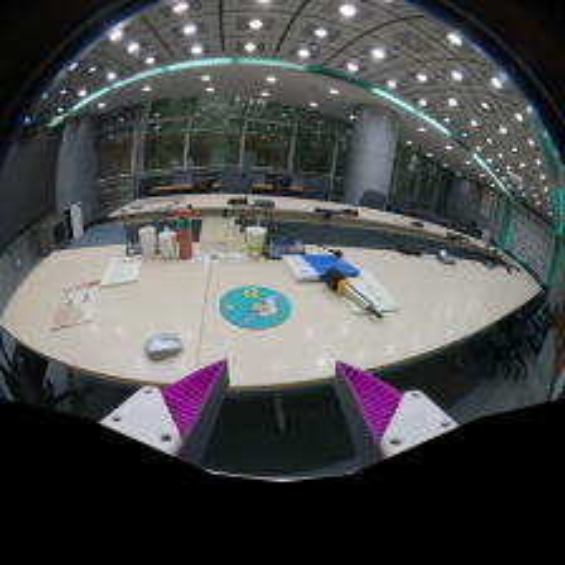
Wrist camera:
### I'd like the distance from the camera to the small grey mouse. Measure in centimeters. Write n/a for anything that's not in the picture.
45.1 cm

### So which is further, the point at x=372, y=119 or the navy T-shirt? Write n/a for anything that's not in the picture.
n/a

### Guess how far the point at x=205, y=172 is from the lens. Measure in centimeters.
470.8 cm

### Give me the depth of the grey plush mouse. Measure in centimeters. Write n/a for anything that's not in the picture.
n/a

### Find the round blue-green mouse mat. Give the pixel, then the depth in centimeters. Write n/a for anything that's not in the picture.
x=256, y=308, 66.9 cm

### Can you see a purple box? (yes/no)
no

